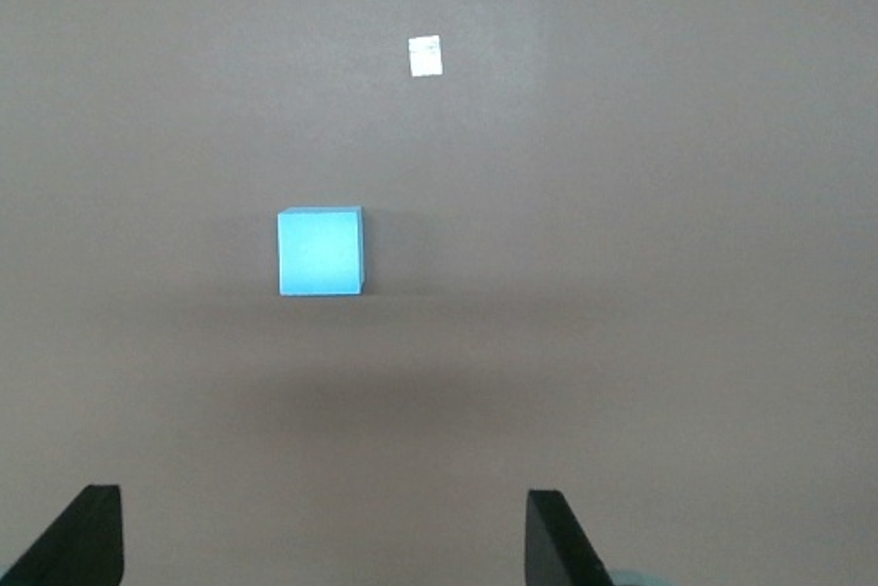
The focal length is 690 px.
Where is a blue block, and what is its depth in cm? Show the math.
Pixel: (319, 239)
Endpoints: (321, 208), (321, 294)
Apparent size = 294 - 208 = 86 px
Physical size: about 6.3 cm
Depth = focal length * physical size / apparent size = 690 * 6.3 / 86 = 50.5 cm
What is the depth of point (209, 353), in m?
0.570
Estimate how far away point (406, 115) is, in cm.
54.1
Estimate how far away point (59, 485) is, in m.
0.589
